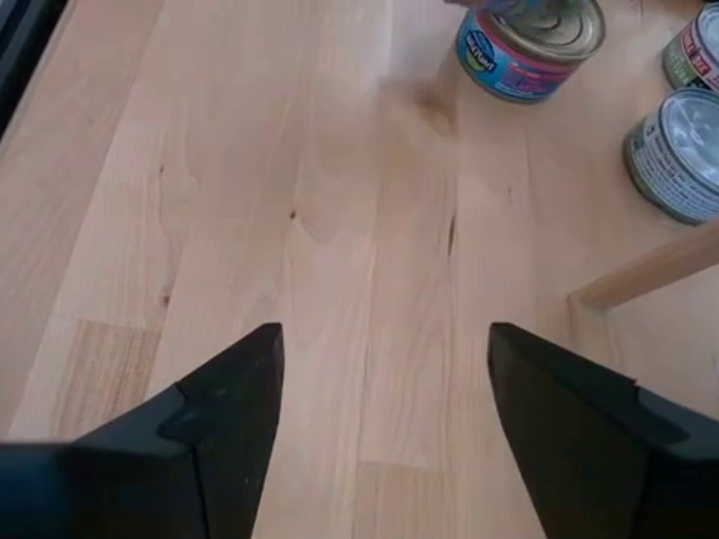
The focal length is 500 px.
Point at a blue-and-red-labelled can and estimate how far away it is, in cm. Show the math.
Position in the image: (522, 52)
Opposite edges: (460, 59), (597, 48)
Span in pixels = sqrt((597 - 460)**2 + (59 - 48)**2) = 137 px
Actual span ~ 8.1 cm
Distance from the camera = focal length * actual span / span in pixels = 500 * 8.1 / 137 = 29.6 cm
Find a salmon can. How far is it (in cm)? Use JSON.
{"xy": [700, 156], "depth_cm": 29.7}
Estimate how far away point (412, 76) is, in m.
0.315
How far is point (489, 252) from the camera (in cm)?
27.5
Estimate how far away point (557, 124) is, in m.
0.328
